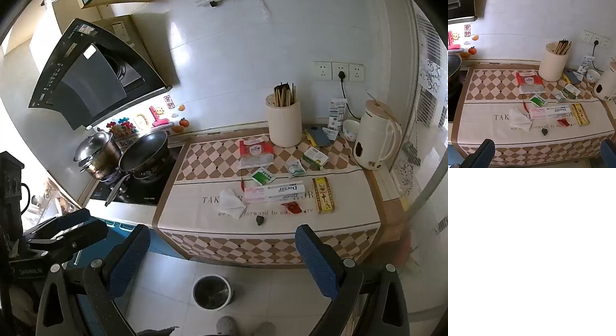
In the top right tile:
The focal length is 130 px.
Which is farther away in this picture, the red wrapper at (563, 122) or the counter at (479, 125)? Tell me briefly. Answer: The red wrapper is the more distant one.
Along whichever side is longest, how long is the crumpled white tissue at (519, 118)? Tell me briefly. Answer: I'd guess 11.9 cm.
